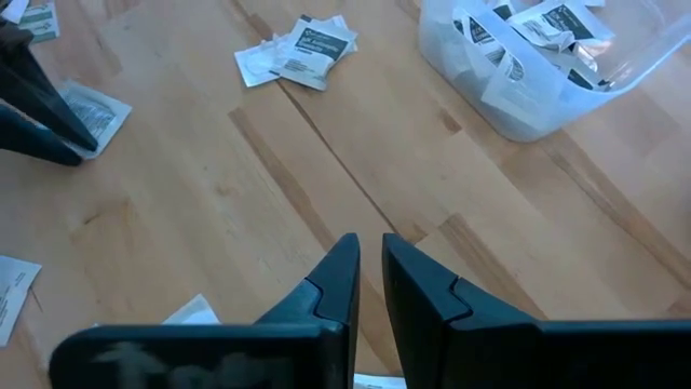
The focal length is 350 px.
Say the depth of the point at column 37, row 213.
23.6 cm
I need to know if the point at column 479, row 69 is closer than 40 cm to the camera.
yes
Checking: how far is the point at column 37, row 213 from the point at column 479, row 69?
32.0 cm
